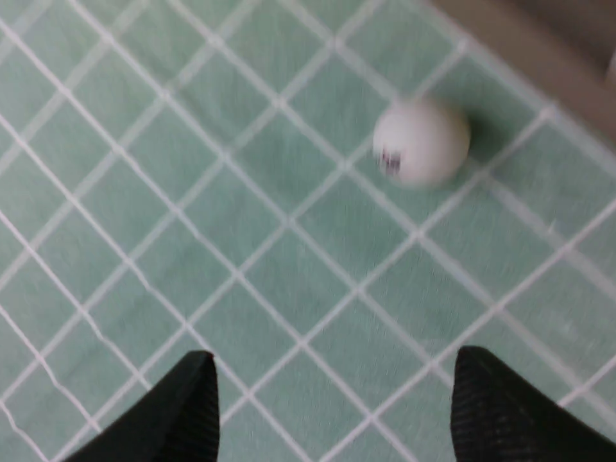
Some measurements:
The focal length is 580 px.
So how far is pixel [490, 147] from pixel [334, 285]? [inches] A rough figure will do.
4 in

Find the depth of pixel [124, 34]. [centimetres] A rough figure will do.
30 cm

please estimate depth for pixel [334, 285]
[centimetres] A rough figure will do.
27 cm

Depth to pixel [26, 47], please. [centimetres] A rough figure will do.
31 cm

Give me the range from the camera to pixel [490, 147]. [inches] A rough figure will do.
10 in

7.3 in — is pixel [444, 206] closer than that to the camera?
no

